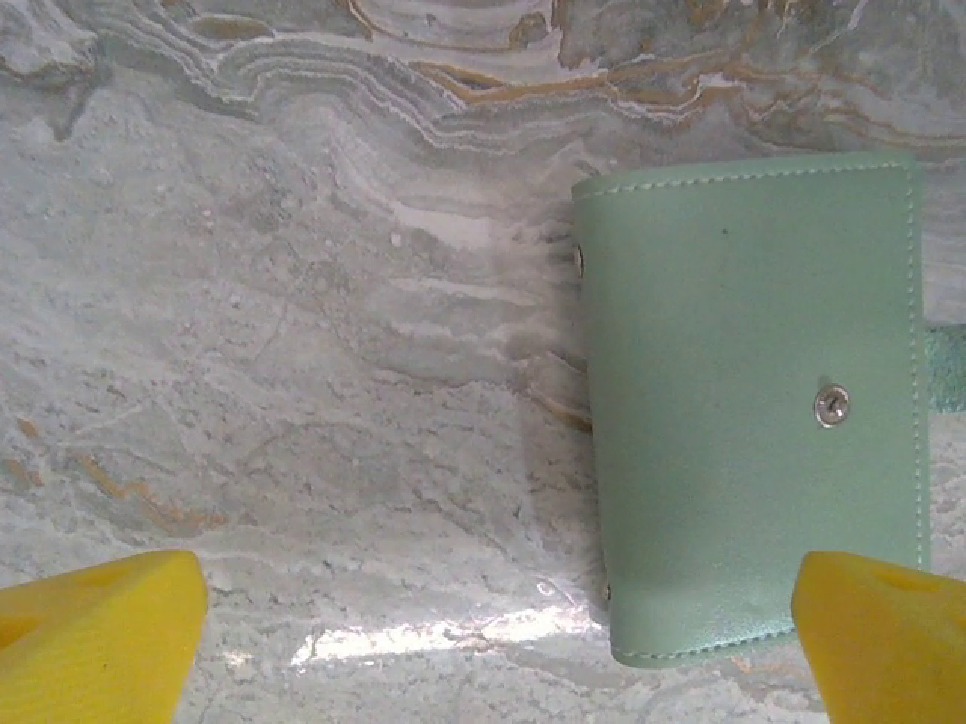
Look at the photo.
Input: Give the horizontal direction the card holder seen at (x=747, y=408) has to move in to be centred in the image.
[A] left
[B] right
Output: A
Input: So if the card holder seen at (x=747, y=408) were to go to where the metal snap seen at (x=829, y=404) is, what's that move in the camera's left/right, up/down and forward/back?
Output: 0.019 m right, 0.000 m up and 0.003 m forward
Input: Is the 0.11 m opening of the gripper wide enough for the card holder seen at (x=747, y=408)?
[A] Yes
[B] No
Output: A
